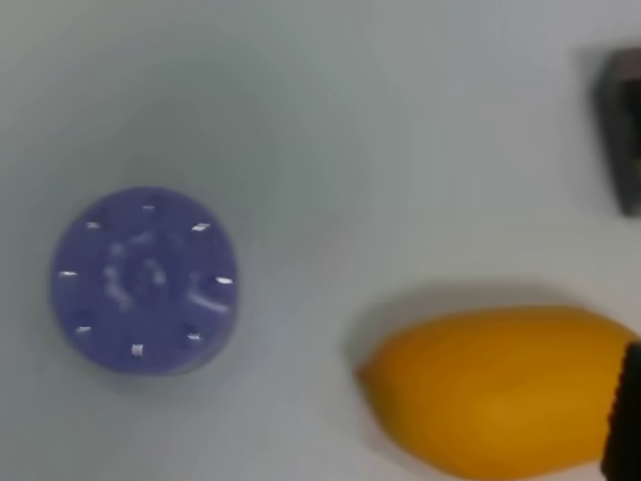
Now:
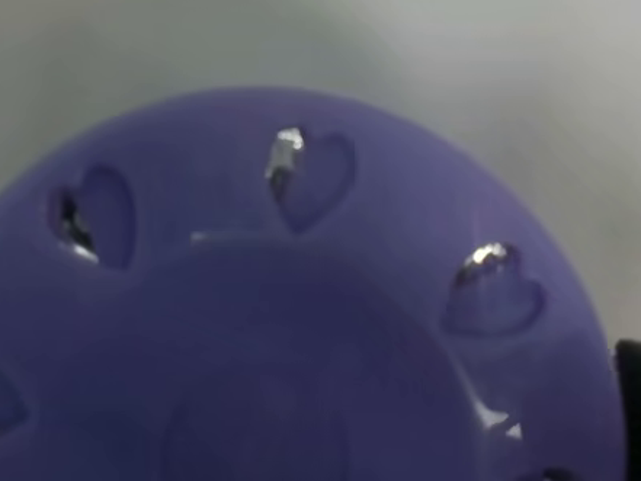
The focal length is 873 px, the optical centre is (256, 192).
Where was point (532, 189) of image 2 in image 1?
[244, 240]
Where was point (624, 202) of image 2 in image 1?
[275, 242]
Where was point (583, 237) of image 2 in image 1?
[262, 255]
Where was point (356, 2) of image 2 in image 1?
[183, 184]
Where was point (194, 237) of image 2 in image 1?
[112, 227]
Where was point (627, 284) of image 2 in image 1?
[278, 269]
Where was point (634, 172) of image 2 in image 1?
[278, 232]
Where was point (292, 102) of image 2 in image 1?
[137, 195]
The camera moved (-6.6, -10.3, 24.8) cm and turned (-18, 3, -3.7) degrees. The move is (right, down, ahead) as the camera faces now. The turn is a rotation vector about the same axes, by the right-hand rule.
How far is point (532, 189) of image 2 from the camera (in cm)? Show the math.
In image 1: (244, 240)
Lens distortion: small
Corrected for the turn = (244, 240) rotated by (18, -3, 3.7) degrees = (203, -42)
Shift in x = 203 - 532 = -329 px
Pixels from centre = 203 - 256 = -53 px
Depth = (focal length · move right - pixels from centre · move ahead) / shift = (873 · (-6.6) - (-53) · 24.8) / (-329) = (-5761.8 - (-1314.4)) / (-329) = -4447.4 / (-329) = 13.5 cm
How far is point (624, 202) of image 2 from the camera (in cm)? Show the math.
In image 1: (275, 242)
Lens distortion: small
Corrected for the turn = (275, 242) rotated by (18, -3, 3.7) degrees = (235, -38)
Shift in x = 235 - 624 = -389 px
Pixels from centre = 235 - 256 = -21 px
Depth = (focal length · move right - pixels from centre · move ahead) / shift = (873 · (-6.6) - (-21) · 24.8) / (-389) = (-5761.8 - (-520.8)) / (-389) = -5241 / (-389) = 13.5 cm
